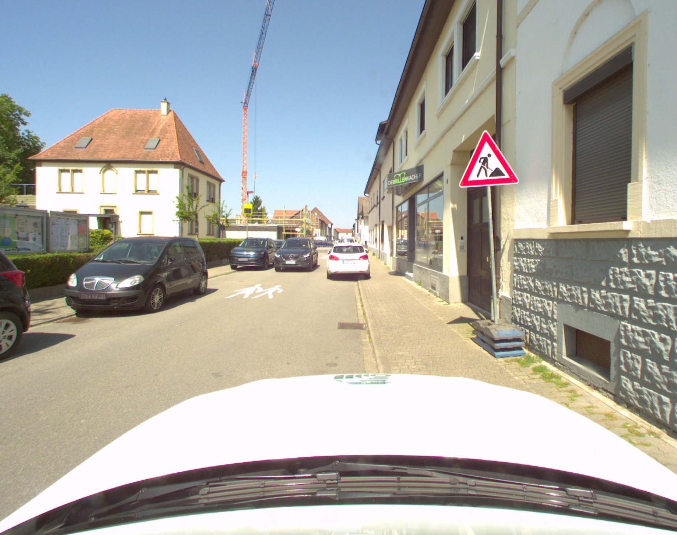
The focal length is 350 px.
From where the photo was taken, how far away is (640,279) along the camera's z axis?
2.76m

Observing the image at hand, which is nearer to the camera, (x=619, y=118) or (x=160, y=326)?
(x=619, y=118)

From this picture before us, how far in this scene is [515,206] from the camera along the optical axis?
495 centimetres

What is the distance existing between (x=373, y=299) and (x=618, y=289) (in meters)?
6.58

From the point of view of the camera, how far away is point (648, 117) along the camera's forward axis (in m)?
2.65

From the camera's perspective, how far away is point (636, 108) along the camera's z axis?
2.75m

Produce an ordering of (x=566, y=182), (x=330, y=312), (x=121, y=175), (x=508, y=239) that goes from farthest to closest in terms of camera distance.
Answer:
(x=121, y=175)
(x=330, y=312)
(x=508, y=239)
(x=566, y=182)

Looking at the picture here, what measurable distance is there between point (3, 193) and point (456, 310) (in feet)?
68.5

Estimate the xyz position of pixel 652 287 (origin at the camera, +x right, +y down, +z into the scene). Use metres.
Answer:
(2.47, 0.15, 2.66)

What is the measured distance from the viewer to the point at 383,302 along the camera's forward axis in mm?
8922

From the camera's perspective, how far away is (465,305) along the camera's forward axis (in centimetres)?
788

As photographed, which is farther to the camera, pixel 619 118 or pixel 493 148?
pixel 493 148

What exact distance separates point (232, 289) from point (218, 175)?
31541mm

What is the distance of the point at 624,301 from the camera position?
116 inches

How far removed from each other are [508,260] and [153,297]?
700 cm

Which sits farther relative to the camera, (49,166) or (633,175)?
(49,166)

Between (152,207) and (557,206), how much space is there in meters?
32.4

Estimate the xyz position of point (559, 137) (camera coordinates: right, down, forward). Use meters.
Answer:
(2.59, -1.49, 3.89)

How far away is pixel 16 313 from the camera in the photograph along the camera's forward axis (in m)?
4.88

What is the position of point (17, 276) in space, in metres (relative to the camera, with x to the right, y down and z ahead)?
(-4.18, 0.10, 4.90)

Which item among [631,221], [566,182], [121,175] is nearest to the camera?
[631,221]

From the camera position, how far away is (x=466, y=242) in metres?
8.23

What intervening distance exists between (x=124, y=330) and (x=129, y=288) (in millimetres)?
1378
